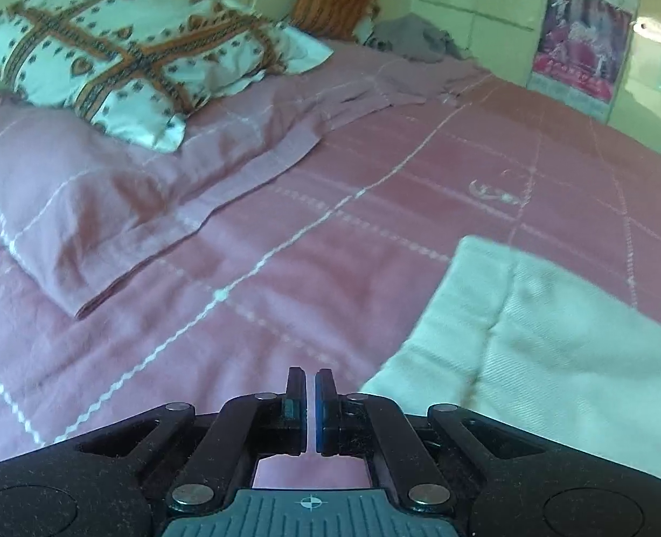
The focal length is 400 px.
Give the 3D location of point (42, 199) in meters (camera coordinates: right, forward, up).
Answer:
(-0.223, 0.254, 0.056)

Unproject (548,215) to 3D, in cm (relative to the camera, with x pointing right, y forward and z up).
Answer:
(25.5, 42.1, 6.3)

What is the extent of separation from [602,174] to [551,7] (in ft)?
4.30

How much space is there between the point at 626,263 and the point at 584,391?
0.835 feet

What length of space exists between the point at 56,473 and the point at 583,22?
1.98 m

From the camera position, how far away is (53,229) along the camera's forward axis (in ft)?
0.79

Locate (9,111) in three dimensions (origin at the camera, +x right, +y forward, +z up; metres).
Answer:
(-0.356, 0.321, 0.183)

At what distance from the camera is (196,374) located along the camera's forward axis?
8.29 inches

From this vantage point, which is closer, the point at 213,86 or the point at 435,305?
the point at 435,305

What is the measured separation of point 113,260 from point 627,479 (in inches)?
11.69

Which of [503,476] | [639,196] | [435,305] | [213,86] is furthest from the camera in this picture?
[639,196]

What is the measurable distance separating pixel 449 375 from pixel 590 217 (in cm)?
39.1

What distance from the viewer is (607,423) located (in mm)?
196

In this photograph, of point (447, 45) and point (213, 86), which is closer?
point (213, 86)

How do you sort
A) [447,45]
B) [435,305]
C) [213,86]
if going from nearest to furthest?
[435,305] < [213,86] < [447,45]

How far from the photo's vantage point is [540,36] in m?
1.38

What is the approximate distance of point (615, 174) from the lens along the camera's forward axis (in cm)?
57.5

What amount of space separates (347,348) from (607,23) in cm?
186.9

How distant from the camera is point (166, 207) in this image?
1.049ft

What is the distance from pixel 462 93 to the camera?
2.697ft

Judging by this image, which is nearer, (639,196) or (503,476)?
(503,476)

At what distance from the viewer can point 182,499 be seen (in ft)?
0.19

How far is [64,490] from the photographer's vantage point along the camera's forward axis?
5.1 centimetres
